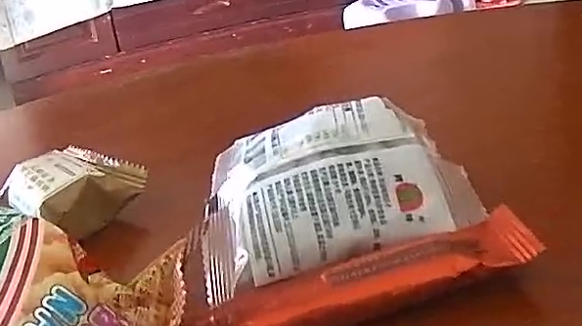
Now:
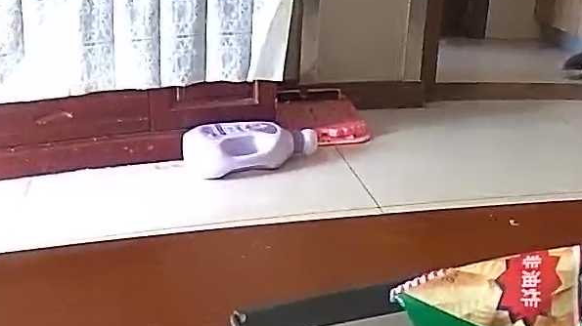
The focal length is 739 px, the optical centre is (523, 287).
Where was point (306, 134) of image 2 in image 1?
[464, 0]
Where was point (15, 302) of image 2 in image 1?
[390, 54]
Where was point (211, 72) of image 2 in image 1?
out of view
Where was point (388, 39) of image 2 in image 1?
out of view
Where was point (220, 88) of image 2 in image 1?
out of view
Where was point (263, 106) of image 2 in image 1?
out of view
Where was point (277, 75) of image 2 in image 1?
out of view
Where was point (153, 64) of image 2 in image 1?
out of view
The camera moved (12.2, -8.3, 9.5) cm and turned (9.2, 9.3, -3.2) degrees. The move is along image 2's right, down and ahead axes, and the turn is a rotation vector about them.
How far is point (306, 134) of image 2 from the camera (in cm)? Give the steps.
In image 1: (464, 0)
Lens distortion: too large to triangulate
Estimated depth ≈ 171.9 cm
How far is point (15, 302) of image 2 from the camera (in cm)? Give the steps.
In image 1: (390, 54)
Lens distortion: too large to triangulate
Estimated depth ≈ 30.9 cm
